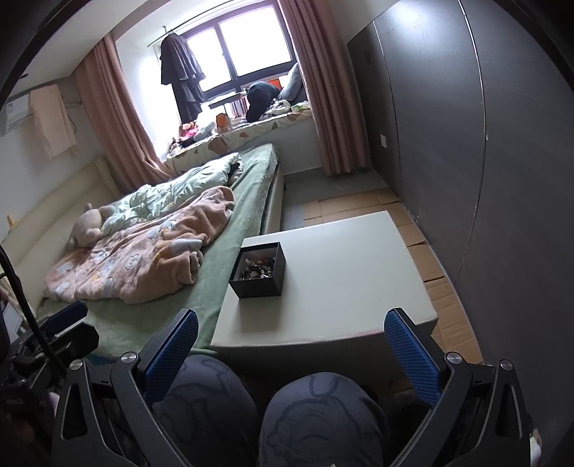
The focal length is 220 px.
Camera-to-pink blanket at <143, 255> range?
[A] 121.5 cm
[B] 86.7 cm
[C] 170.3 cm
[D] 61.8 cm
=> D
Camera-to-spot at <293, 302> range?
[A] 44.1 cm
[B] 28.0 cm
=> A
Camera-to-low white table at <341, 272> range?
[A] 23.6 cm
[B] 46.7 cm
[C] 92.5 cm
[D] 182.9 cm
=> B
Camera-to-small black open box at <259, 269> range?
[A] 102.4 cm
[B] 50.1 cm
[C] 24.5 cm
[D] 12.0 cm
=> B
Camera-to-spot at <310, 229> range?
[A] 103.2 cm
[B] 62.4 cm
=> B
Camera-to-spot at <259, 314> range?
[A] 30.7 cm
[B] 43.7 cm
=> B
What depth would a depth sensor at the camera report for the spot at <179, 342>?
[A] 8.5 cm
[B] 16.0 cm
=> A
